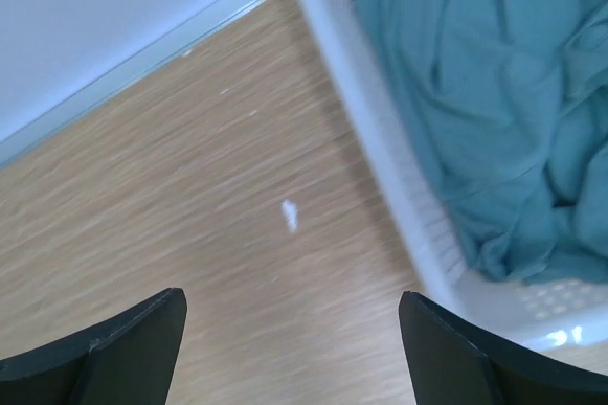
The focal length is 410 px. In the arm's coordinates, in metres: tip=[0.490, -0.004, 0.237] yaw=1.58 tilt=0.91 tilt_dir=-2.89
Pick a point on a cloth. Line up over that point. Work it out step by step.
Cloth: pixel (510, 89)
Spot straight below the gripper: (366, 271)
Offset right in the picture ≈ 0.101 m
Offset up in the picture ≈ 0.123 m
Picture right, in the arm's axes = (cos(yaw), sin(yaw)) = (cos(1.58), sin(1.58)) = (-0.009, 1.000)
Picture up, in the arm's axes = (-sin(yaw), cos(yaw)) = (-1.000, -0.009)
Move = offset right * picture right + offset up * picture up = 0.101 * (-0.009, 1.000) + 0.123 * (-1.000, -0.009) = (-0.124, 0.100) m
Goal = tip + move = (0.490, -0.004) + (-0.124, 0.100) = (0.366, 0.096) m
Distance to move = sqrt((-0.124)^2 + 0.100^2) = 0.159 m
Lined up already (within 0.02 m)? 0.159 >= 0.02, so no
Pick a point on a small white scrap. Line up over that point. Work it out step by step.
Small white scrap: pixel (289, 209)
Spot straight below the gripper: (366, 271)
Offset right in the picture ≈ -0.068 m
Offset up in the picture ≈ 0.056 m
Picture right, in the arm's axes = (cos(yaw), sin(yaw)) = (cos(1.58), sin(1.58)) = (-0.009, 1.000)
Picture up, in the arm's axes = (-sin(yaw), cos(yaw)) = (-1.000, -0.009)
Move = offset right * picture right + offset up * picture up = -0.068 * (-0.009, 1.000) + 0.056 * (-1.000, -0.009) = (-0.055, -0.069) m
Goal = tip + move = (0.490, -0.004) + (-0.055, -0.069) = (0.435, -0.073) m
Distance to move = sqrt((-0.055)^2 + (-0.069)^2) = 0.088 m
Lined up already (within 0.02 m)? 0.088 >= 0.02, so no
